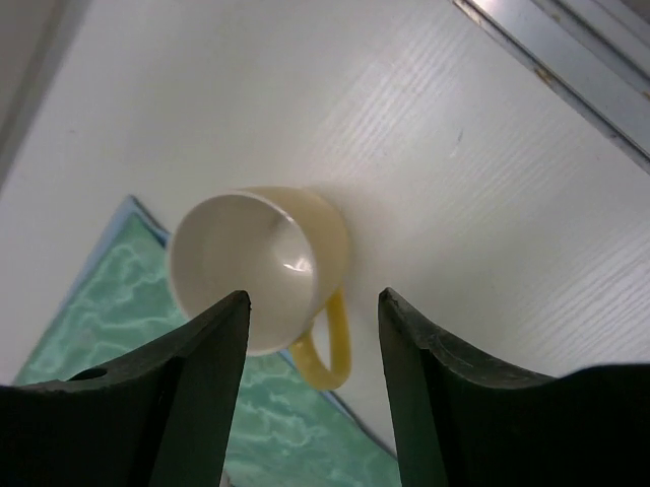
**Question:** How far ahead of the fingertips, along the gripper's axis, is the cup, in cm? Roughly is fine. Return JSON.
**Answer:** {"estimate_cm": 8}

